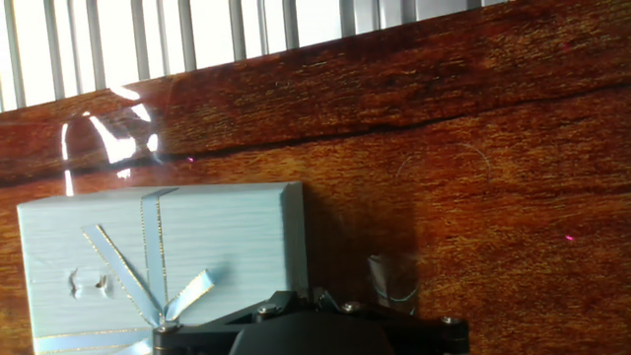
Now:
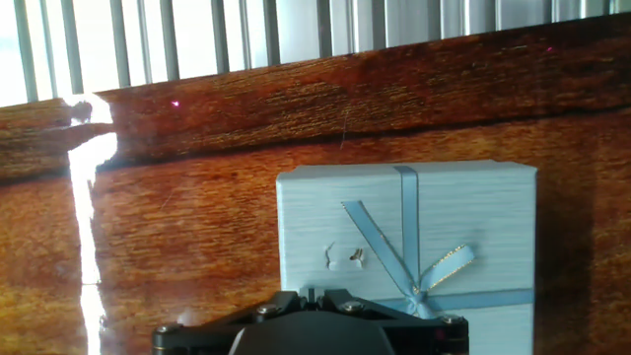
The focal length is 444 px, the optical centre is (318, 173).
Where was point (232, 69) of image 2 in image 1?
[65, 95]
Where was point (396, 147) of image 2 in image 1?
[212, 168]
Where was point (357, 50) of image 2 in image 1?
[171, 73]
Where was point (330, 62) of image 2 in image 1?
[147, 85]
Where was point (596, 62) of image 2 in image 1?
[398, 76]
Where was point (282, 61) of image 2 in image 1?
[107, 85]
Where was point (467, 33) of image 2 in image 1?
[270, 51]
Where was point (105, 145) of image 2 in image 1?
out of view
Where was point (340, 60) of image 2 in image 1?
[155, 83]
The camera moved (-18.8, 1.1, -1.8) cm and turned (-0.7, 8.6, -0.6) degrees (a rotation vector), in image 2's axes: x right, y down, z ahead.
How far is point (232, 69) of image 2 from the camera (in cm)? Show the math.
In image 1: (65, 95)
Lens distortion: small
Without the rotation = (65, 95) rotated by (0.7, -8.6, 0.6) degrees = (-32, 77)
Parallax in x = -32 − 232 = -264 px
Pixels from centre = -32 − 318 = -350 px
Depth = (focal length × move right − pixels from centre × move ahead) ÷ parallax = (444 × (-18.8) − (-350) × (-1.8)) ÷ (-264) = (-8347.2 − 630) ÷ (-264) = -8977.2 ÷ (-264) = 34.0 cm
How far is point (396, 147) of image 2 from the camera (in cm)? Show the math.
In image 1: (212, 168)
Lens distortion: small
Without the rotation = (212, 168) rotated by (0.7, -8.6, 0.6) degrees = (138, 161)
Parallax in x = 138 − 396 = -258 px
Pixels from centre = 138 − 318 = -180 px
Depth = (focal length × move right − pixels from centre × move ahead) ÷ parallax = (444 × (-18.8) − (-180) × (-1.8)) ÷ (-258) = (-8347.2 − 324) ÷ (-258) = -8671.2 ÷ (-258) = 33.6 cm
